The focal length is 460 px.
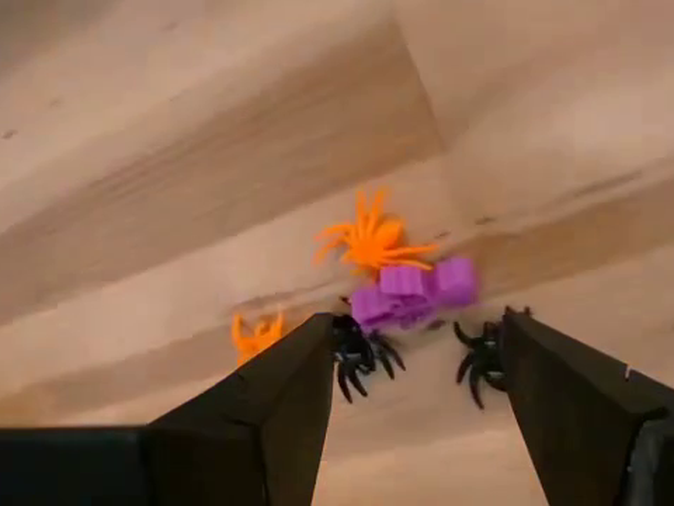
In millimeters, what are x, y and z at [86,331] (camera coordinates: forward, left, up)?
(176, 91, -29)

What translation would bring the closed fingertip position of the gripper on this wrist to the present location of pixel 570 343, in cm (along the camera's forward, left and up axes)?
(-2.5, -2.3, 0.1)

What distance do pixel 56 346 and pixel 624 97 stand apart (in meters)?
0.205

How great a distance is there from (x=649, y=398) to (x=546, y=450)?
2.4cm

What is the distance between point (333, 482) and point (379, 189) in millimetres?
108

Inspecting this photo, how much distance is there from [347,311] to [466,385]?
4.3cm

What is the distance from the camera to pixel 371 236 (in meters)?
0.127

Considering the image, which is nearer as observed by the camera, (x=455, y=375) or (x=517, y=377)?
(x=517, y=377)

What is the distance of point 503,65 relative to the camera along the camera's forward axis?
10.5 cm

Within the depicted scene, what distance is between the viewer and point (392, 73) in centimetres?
11.4

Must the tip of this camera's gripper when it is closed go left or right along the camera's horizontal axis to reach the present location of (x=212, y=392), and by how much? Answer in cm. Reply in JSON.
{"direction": "left", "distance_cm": 3.9}

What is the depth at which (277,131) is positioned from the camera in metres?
0.129

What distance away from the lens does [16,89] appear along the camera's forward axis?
151mm

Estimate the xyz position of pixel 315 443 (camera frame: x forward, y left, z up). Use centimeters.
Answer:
(8.6, 0.4, -3.6)

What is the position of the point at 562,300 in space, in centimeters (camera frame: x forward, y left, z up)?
(11.8, -6.1, -1.3)

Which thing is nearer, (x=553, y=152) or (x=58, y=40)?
(x=553, y=152)

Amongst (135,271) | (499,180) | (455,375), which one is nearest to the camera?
(499,180)

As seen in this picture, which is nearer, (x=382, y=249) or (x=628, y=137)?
(x=628, y=137)

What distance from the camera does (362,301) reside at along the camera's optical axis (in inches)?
5.05

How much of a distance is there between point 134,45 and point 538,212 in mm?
121

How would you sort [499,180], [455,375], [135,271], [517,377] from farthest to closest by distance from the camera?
[135,271] > [455,375] > [499,180] > [517,377]

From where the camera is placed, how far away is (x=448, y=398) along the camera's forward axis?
0.138 metres

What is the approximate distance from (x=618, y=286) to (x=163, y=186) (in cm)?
13.4

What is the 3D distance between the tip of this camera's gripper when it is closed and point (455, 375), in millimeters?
36

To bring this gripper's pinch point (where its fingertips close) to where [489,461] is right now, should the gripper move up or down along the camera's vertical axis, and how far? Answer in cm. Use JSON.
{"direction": "down", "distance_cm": 4.8}

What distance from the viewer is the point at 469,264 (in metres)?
0.119

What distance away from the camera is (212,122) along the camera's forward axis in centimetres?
13.4
